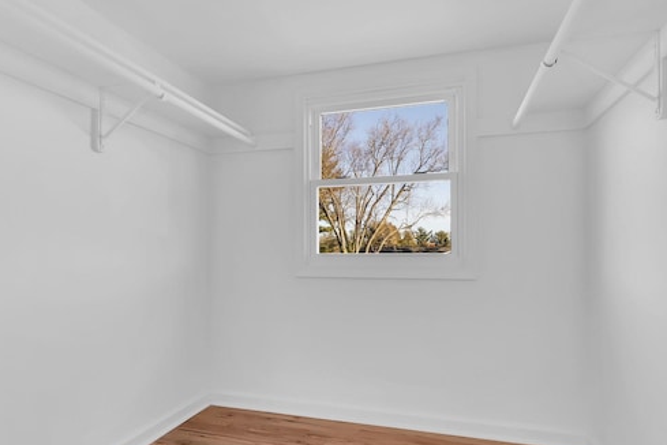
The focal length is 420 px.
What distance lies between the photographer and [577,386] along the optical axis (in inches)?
90.5

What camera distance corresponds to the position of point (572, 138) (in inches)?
94.2

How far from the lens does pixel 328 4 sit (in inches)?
80.4

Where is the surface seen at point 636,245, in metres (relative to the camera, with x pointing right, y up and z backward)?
(1.26, -0.10, -1.75)

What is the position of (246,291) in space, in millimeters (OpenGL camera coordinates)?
(-611, -487, -2908)

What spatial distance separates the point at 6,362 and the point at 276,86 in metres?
2.17

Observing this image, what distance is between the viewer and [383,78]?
270 centimetres

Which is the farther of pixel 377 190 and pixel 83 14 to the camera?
pixel 377 190

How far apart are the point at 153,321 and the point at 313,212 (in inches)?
47.3

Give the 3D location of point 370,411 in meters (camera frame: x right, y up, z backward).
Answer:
(0.23, -1.20, -2.59)

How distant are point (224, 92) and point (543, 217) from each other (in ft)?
7.45

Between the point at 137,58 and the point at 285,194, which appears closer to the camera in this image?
the point at 137,58

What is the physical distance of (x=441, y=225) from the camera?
262cm

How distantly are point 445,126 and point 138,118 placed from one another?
181 centimetres

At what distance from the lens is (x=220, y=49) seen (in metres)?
2.49

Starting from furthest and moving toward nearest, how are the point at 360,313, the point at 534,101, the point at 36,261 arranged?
1. the point at 360,313
2. the point at 534,101
3. the point at 36,261

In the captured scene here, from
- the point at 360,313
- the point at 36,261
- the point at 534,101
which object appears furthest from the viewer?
the point at 360,313

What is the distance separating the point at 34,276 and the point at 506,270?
2.37 m

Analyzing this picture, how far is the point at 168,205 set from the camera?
2603 millimetres

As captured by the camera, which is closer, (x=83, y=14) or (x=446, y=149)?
(x=83, y=14)

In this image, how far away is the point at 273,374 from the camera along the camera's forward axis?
2804 mm

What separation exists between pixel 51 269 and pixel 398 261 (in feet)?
6.03

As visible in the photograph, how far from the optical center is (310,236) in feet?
9.23
